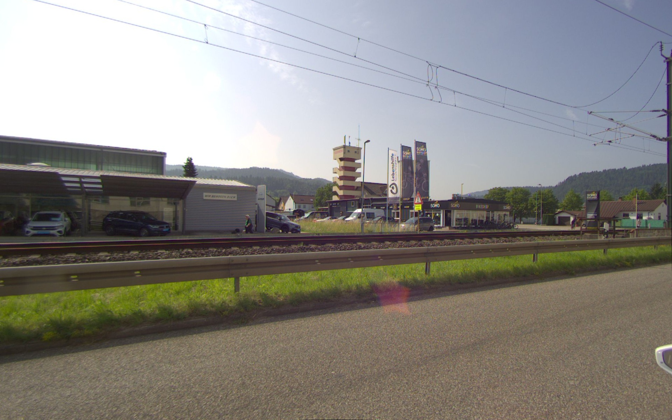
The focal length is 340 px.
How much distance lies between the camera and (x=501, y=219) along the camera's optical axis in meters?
50.7

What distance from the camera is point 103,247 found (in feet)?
28.1

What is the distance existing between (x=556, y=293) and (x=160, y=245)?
9.27 m

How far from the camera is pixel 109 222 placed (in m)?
23.1

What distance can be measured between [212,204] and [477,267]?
25.1 m

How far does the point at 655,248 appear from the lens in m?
12.6

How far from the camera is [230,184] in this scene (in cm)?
2947

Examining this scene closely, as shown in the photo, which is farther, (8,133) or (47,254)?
(8,133)

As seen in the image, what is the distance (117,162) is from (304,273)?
124 ft

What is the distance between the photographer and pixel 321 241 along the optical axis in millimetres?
11759

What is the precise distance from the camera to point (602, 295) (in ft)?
20.5

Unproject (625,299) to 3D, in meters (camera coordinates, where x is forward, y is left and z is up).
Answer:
(6.10, -5.08, -1.47)

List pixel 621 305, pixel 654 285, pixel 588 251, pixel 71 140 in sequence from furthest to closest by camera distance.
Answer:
pixel 71 140 > pixel 588 251 > pixel 654 285 > pixel 621 305

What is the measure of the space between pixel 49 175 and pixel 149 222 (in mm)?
5909

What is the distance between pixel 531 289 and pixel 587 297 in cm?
92

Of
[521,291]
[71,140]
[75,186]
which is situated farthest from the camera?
[71,140]

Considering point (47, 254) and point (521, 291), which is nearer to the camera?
point (521, 291)

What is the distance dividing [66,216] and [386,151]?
29211mm

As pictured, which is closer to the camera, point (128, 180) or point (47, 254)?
point (47, 254)

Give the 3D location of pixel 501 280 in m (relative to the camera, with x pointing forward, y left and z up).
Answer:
(7.45, -3.53, -1.42)

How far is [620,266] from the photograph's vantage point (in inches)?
389

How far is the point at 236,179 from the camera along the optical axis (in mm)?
34977

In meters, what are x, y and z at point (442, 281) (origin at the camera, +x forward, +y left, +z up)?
(6.74, -2.03, -1.30)
